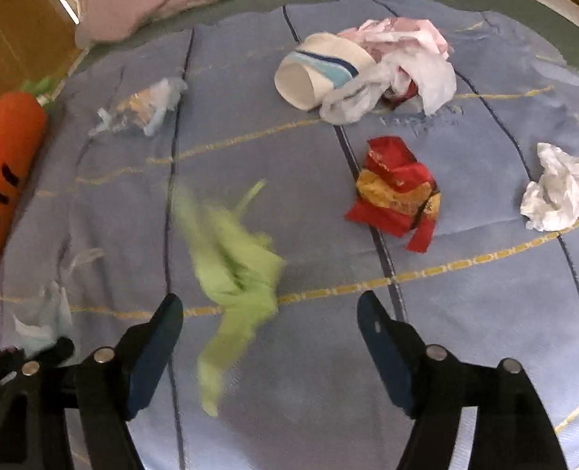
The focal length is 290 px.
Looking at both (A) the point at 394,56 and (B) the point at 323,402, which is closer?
(B) the point at 323,402

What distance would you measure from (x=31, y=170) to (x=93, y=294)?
1.133 ft

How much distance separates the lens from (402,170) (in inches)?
7.05

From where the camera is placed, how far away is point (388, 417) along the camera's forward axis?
0.145 m

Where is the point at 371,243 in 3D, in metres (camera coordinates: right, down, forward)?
(0.056, 0.006, 0.193)

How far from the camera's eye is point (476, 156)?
200 millimetres

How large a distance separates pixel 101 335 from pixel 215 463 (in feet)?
0.476

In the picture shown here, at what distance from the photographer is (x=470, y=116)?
0.216m

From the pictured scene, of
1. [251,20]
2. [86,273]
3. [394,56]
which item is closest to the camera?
[394,56]

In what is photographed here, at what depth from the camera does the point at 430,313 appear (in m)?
0.165

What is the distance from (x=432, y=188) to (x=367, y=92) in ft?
0.333

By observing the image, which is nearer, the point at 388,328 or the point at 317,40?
the point at 388,328

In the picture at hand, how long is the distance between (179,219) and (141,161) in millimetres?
101

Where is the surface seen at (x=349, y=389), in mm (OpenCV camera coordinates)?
(39, 97, 158)

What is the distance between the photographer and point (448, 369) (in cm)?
6.5

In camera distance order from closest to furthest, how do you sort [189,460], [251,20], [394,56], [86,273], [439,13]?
[189,460]
[394,56]
[86,273]
[439,13]
[251,20]

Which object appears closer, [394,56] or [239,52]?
[394,56]

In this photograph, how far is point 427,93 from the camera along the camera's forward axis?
193 mm

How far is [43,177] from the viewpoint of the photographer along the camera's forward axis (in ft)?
1.041

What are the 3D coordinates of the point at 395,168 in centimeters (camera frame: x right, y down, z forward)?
(7.3, -4.5, 18.2)

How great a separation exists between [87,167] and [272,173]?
0.253 metres

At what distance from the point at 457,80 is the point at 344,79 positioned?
13.6cm

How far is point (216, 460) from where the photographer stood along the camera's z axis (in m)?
0.149
